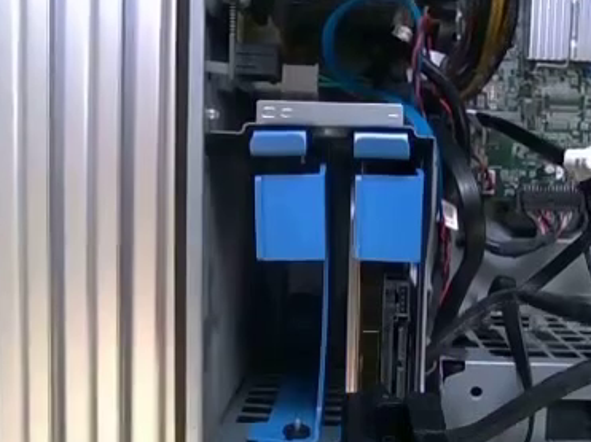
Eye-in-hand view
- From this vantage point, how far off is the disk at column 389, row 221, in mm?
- About 188 millimeters.
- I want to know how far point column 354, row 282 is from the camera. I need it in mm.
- About 197 millimeters.
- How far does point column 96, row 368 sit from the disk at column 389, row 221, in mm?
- About 241 millimeters.
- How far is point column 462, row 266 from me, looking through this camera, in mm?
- About 225 millimeters.
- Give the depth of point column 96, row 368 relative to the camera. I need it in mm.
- About 365 millimeters.
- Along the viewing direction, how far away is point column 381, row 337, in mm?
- About 196 millimeters.
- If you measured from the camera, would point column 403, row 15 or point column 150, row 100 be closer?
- Point column 403, row 15.
